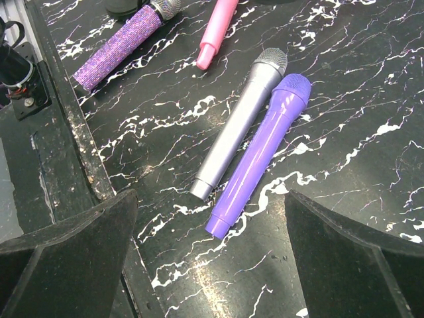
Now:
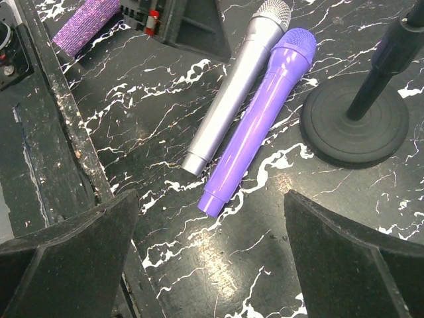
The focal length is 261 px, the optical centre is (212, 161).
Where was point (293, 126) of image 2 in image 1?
[290, 156]
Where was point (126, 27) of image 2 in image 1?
[139, 66]
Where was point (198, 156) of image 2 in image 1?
[205, 182]
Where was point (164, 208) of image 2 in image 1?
[173, 230]
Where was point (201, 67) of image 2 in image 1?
[207, 102]
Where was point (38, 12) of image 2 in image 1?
[58, 51]
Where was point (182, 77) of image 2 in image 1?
[190, 111]
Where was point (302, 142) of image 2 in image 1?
[298, 170]
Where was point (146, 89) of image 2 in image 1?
[156, 121]
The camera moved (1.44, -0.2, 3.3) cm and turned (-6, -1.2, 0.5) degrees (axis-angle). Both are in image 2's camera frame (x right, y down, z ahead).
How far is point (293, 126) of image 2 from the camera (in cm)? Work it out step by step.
In image 1: (290, 156)
Lens distortion: small
Without the rotation = (290, 156) rotated by (6, 1.2, -0.5) degrees = (296, 128)
Shift in x = 296 - 293 = 3 px, too small to triangulate
Estimated depth ≈ 30.7 cm
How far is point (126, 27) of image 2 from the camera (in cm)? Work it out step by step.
In image 1: (139, 66)
Lens distortion: small
Without the rotation = (139, 66) rotated by (6, 1.2, -0.5) degrees = (141, 35)
Shift in x = 141 - 126 = 15 px
Pixels from centre = 141 - 212 = -71 px
Depth = (focal length × move right - pixels from centre × move ahead) / shift = (261 × 1.44 - (-71) × 3.3) / 15 = (375.84 - (-234.3)) / 15 = 610.14 / 15 = 40.7 cm
